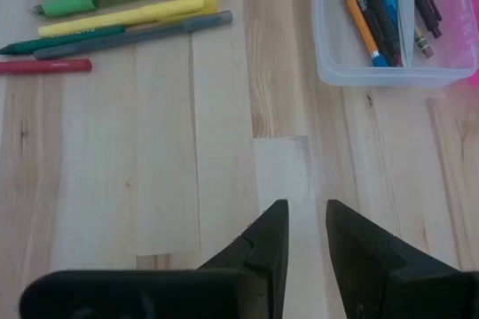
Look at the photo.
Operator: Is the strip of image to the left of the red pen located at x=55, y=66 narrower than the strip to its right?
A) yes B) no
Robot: A
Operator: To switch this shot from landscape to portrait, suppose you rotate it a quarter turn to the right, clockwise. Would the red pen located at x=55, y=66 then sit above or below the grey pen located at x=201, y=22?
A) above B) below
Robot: A
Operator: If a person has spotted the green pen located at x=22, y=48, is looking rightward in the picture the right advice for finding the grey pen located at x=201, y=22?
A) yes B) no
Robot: A
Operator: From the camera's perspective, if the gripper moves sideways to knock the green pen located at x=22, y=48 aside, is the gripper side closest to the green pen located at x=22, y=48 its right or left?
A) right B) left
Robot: B
